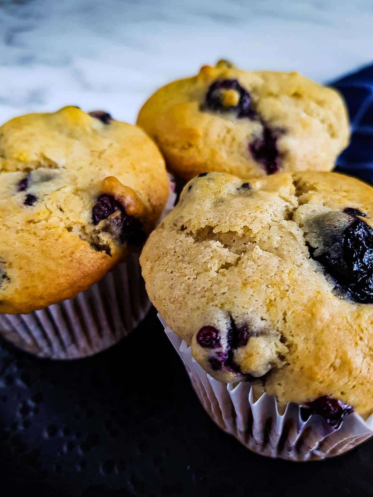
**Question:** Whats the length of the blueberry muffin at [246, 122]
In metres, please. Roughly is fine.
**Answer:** 0.07

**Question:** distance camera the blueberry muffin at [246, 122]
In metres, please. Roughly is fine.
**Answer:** 0.21

